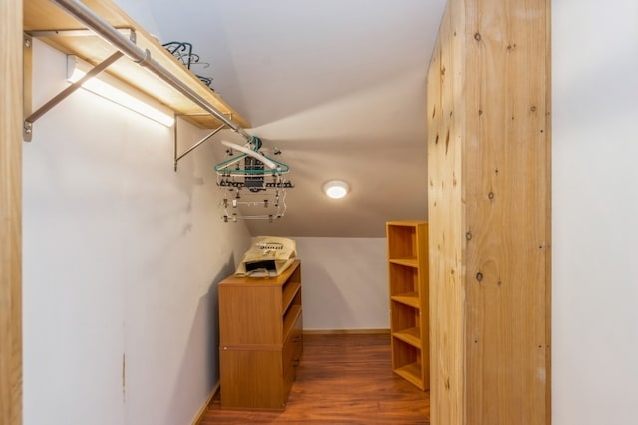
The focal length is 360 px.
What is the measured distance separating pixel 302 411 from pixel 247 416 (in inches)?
14.0

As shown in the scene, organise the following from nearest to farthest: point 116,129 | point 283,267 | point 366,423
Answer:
point 116,129 < point 366,423 < point 283,267

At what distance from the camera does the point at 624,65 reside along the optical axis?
0.71m

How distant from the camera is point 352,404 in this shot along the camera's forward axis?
246 centimetres

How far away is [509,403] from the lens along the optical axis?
1055 millimetres

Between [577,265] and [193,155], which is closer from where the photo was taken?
[577,265]

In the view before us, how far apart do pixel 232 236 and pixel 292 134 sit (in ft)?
3.92

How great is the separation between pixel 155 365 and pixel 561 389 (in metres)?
1.66

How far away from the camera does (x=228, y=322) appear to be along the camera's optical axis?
2424 millimetres

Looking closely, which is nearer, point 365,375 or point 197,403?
point 197,403

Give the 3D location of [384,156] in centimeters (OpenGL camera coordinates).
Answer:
(48, 41, -264)

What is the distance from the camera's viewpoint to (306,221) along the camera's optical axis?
3.59 meters

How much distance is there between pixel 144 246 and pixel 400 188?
2067 mm

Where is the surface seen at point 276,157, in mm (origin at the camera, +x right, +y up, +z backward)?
(-314, 410, -2674)

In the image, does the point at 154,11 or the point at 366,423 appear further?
the point at 366,423

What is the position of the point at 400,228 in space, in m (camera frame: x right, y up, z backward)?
(0.71, -0.14, -3.15)

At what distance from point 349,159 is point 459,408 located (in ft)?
6.12

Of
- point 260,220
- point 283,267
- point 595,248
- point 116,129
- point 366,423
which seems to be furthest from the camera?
point 260,220

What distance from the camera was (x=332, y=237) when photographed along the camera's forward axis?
388 cm

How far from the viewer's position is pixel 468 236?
1060mm

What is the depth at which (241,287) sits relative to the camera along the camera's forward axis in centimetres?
242

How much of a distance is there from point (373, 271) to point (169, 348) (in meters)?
2.40

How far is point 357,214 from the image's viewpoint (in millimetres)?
3471
